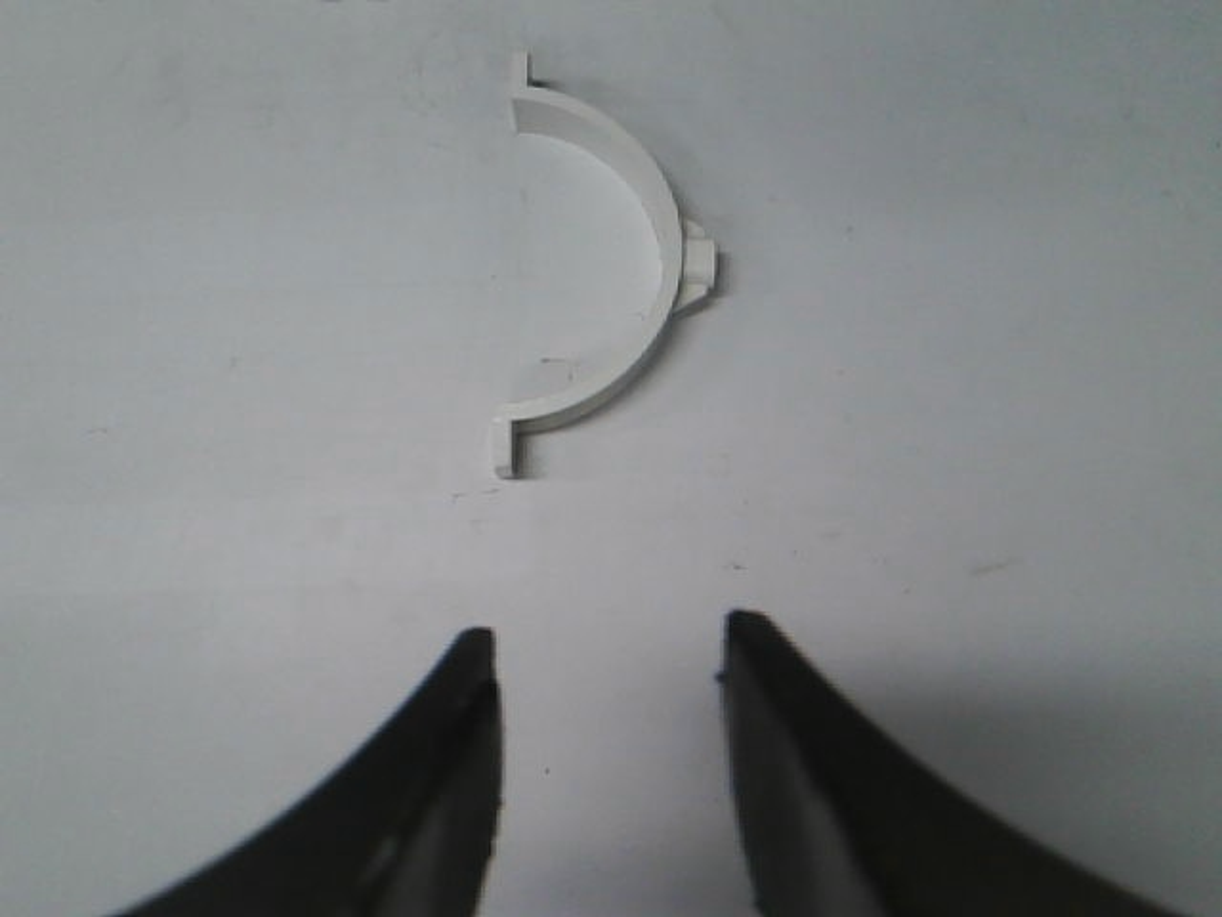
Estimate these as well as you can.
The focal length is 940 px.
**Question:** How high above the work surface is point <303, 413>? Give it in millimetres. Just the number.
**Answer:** 0

